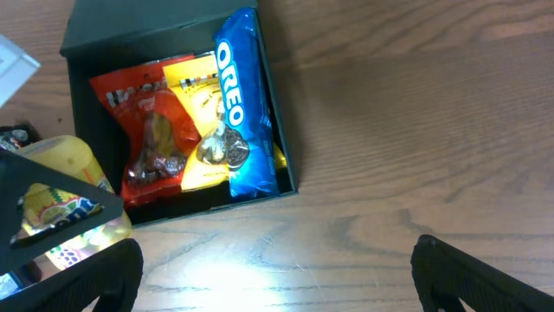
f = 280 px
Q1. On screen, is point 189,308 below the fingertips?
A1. yes

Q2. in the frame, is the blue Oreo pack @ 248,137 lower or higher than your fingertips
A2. higher

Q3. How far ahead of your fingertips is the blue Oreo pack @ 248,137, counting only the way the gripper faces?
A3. 15.9 centimeters

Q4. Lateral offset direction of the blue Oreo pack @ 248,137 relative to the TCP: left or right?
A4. left

